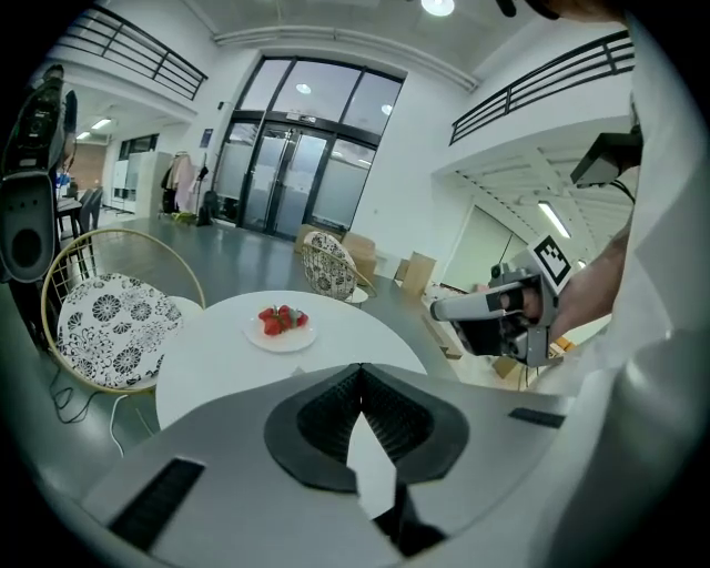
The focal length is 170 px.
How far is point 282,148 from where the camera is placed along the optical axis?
2833mm

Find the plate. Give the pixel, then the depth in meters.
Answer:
[283,338], 0.291 meters

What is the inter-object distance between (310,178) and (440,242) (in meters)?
3.16

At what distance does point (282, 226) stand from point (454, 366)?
409.4 cm

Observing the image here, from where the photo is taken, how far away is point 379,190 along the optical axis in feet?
9.96

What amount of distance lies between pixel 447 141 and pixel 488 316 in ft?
13.83

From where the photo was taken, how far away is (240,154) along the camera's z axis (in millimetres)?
2759

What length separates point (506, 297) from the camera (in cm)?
14.3

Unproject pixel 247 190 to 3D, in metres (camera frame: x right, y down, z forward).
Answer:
(-2.452, -2.069, 3.093)

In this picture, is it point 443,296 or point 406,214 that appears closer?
point 406,214

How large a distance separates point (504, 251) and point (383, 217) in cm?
352.1

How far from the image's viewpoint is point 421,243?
3.44 metres

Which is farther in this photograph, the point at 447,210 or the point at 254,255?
the point at 447,210

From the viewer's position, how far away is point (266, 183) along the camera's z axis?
3087mm

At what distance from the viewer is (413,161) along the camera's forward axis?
2.82 metres

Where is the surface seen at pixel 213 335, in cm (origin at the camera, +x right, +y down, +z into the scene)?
(-25.3, 9.4, 23.5)

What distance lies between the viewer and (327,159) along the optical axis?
3.00 meters

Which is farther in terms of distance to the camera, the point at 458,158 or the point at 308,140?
the point at 308,140
